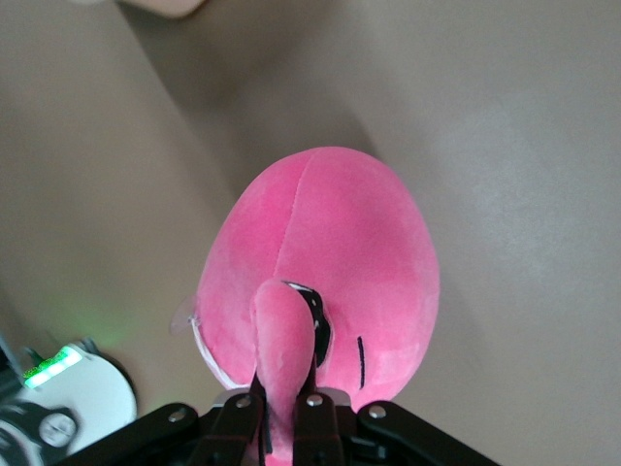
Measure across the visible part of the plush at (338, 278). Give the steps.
Real size ≈ 14.0 cm
Edge pixels: (206, 360), (425, 225)
Size in pixels = √((425 - 206)² + (360 - 225)²) = 257 px
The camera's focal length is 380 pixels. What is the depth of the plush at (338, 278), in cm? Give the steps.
Distance from the camera = focal length · real size / size in pixels = 380 · 14.0 / 257 = 20.7 cm
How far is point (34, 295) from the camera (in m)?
0.630
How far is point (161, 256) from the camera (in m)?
0.530
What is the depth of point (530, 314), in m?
0.396
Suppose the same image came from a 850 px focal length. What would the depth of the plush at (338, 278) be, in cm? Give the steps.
Distance from the camera = focal length · real size / size in pixels = 850 · 14.0 / 257 = 46.3 cm
